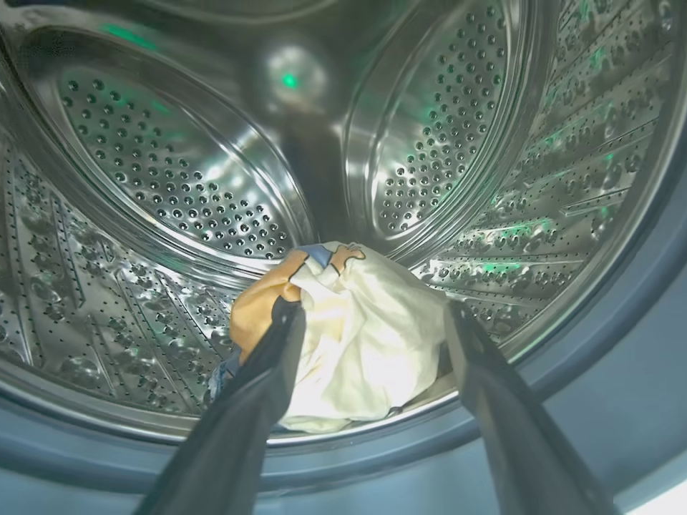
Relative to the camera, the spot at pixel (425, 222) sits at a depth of 39.1 centimeters.
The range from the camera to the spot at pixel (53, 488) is 15.8 centimeters.
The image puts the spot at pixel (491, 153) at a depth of 33.7 centimeters.
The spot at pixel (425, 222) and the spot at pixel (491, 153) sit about 10.2 centimeters from each other.
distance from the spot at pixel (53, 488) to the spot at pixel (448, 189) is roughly 36.2 centimeters
